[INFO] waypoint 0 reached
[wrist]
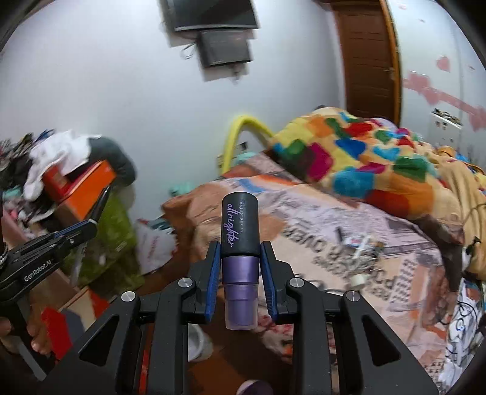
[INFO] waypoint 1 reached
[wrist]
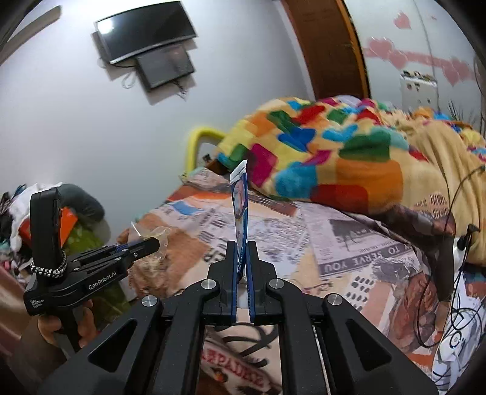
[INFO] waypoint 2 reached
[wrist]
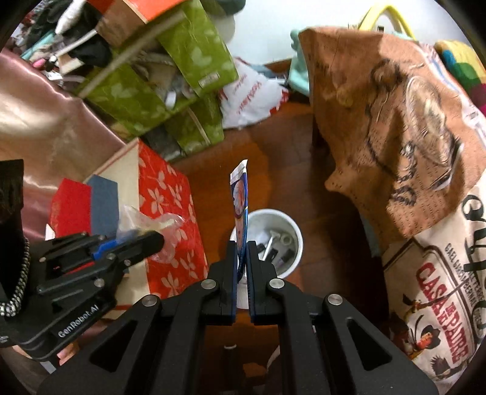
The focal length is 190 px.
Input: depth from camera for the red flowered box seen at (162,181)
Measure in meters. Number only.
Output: 0.564
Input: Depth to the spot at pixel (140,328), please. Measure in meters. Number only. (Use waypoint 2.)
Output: 0.048
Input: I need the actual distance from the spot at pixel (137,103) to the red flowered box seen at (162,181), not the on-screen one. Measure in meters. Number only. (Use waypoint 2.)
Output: 0.260
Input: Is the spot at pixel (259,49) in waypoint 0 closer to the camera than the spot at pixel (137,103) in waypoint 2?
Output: No.
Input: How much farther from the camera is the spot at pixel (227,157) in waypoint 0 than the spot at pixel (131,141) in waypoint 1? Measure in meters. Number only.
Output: 0.307
